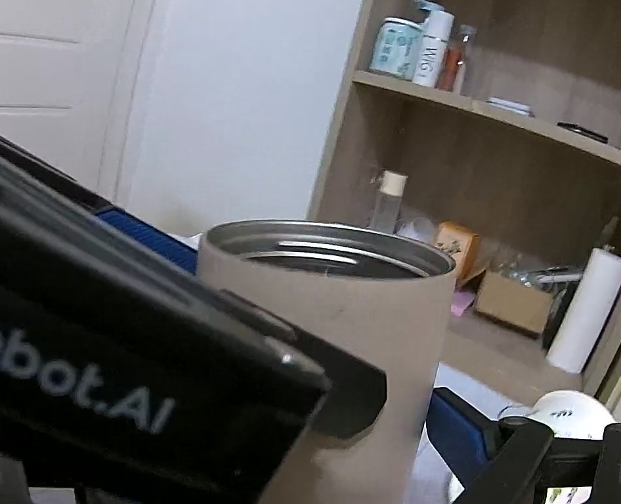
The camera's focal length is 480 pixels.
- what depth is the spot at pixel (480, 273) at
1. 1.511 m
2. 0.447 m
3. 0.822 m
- 3.
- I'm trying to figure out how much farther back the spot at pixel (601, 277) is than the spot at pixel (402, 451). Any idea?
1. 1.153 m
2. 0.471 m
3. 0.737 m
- 2.
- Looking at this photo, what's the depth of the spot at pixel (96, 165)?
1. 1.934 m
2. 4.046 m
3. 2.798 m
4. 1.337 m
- 4.
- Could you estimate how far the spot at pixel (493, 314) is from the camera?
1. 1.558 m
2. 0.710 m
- 2.
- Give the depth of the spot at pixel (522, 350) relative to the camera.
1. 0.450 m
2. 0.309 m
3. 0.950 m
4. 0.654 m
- 4.
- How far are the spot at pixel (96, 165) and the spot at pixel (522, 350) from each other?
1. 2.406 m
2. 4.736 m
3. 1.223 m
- 3.
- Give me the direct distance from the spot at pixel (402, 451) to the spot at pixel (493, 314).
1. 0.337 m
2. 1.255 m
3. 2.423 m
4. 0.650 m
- 4.
